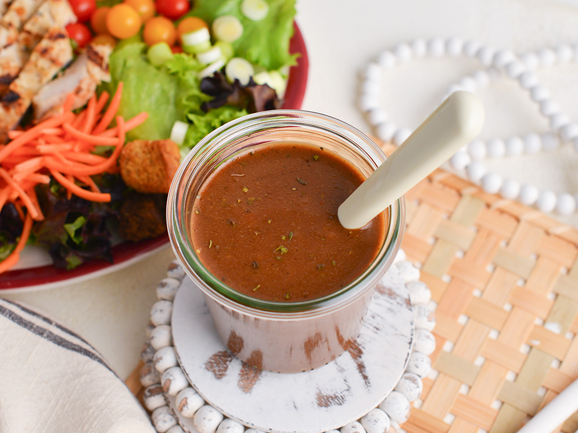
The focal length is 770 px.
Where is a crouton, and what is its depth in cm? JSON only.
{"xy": [149, 165], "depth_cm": 34.1}
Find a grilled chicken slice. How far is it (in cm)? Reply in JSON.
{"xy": [29, 83], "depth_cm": 38.0}
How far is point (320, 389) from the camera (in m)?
0.278
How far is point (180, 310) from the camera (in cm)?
29.5
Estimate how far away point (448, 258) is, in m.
0.325
